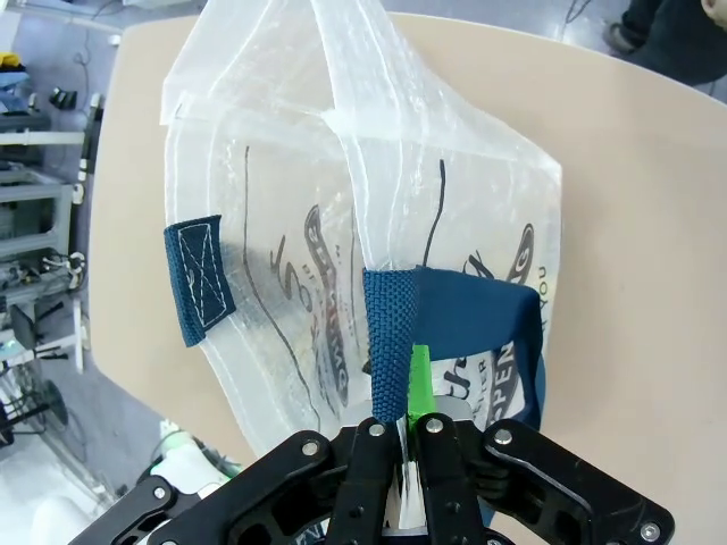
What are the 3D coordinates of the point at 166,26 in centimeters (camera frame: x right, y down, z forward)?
(-29.5, -36.9, 47.1)

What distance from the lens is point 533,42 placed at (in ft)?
0.981

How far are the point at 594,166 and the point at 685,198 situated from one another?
0.318ft

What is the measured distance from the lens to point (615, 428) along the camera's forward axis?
1.143ft

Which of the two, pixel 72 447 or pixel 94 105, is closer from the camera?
pixel 94 105

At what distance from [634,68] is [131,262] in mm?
656

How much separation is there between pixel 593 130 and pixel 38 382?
3.288 meters

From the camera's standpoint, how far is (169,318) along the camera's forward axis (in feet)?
1.701

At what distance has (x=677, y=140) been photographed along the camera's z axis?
0.283 metres

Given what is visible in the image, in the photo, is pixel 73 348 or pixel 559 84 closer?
pixel 559 84

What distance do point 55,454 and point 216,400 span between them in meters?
3.062

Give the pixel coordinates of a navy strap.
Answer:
[386,341]

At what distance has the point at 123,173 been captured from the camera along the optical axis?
20.78 inches

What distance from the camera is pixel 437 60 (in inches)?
13.32

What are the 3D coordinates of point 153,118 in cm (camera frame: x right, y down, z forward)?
(-30.5, -22.9, 50.0)

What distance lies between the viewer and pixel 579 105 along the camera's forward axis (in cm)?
30.8

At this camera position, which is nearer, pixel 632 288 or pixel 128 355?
pixel 632 288

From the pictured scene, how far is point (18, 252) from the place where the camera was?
1.537m
